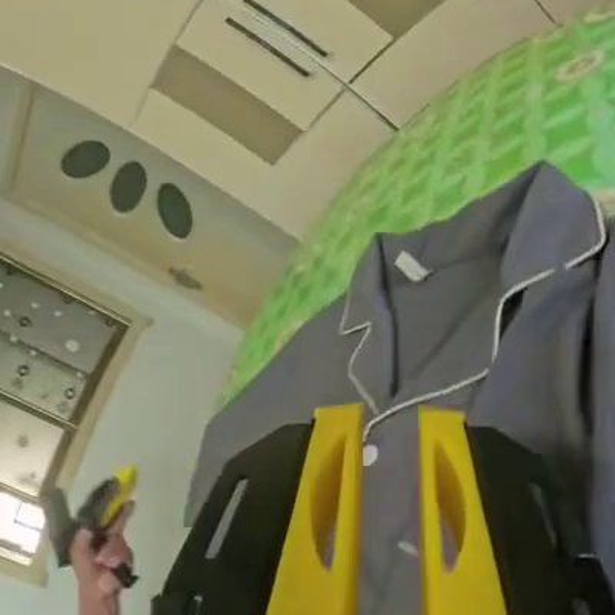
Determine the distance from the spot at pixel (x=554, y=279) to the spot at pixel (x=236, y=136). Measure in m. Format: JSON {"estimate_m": 1.09}
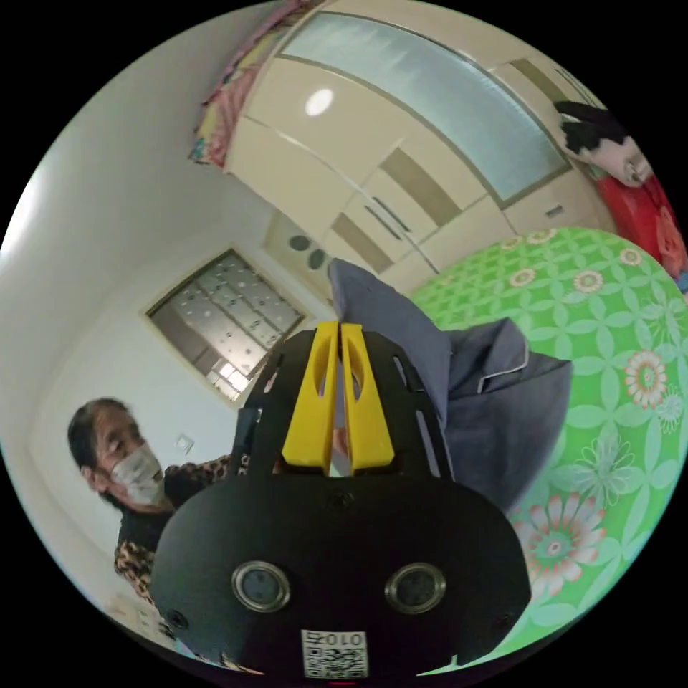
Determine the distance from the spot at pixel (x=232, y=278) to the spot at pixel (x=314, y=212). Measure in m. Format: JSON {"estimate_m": 1.75}
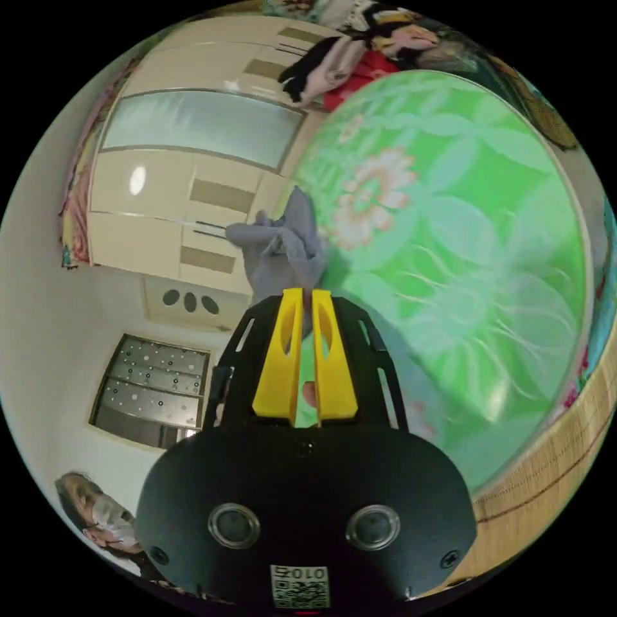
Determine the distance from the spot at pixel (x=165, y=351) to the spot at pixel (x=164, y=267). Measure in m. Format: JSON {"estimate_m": 1.61}
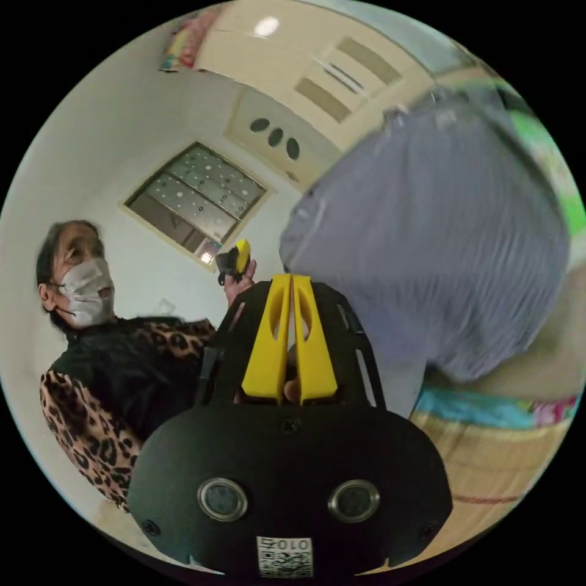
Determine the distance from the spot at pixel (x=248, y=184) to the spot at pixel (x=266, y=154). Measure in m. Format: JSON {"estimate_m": 0.53}
